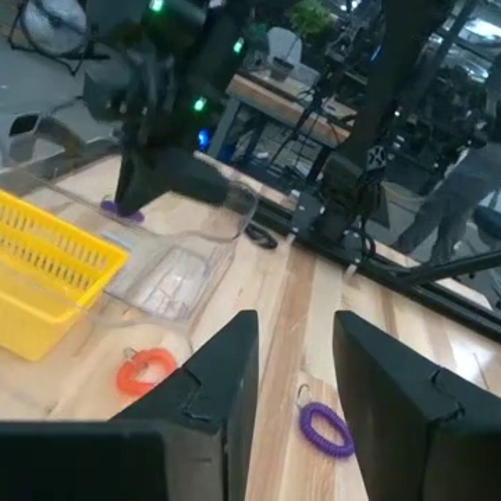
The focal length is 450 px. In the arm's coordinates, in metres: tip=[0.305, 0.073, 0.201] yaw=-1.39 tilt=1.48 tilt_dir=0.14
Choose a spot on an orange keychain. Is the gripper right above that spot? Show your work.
Orange keychain: pixel (145, 372)
Spot straight below the gripper: below the picture
Gap right in the picture: about -0.030 m
Gap up in the picture: about 0.196 m
Picture right, in the arm's axes = (cos(yaw), sin(yaw)) = (cos(-1.39), sin(-1.39)) = (0.180, -0.984)
Picture up, in the arm's axes = (-sin(yaw), cos(yaw)) = (0.984, 0.180)
Move = gap right * picture right + gap up * picture up = -0.030 * (0.180, -0.984) + 0.196 * (0.984, 0.180) = (0.187, 0.065) m
Goal = tip + move = (0.305, 0.073) + (0.187, 0.065) = (0.492, 0.138) m
Distance to move = sqrt(0.187^2 + 0.065^2) = 0.198 m
Lined up (within 0.02 m)? 0.198 >= 0.02, so no
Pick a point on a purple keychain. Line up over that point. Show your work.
Purple keychain: pixel (324, 430)
Spot straight below the gripper: below the picture
Gap right in the picture: about 0.136 m
Gap up in the picture: about 0.202 m
Picture right, in the arm's axes = (cos(yaw), sin(yaw)) = (cos(-1.39), sin(-1.39)) = (0.180, -0.984)
Picture up, in the arm's axes = (-sin(yaw), cos(yaw)) = (0.984, 0.180)
Move = gap right * picture right + gap up * picture up = 0.136 * (0.180, -0.984) + 0.202 * (0.984, 0.180) = (0.223, -0.097) m
Goal = tip + move = (0.305, 0.073) + (0.223, -0.097) = (0.528, -0.024) m
Distance to move = sqrt(0.223^2 + (-0.097)^2) = 0.243 m
Already lined up (within 0.02 m)? 0.243 >= 0.02, so no
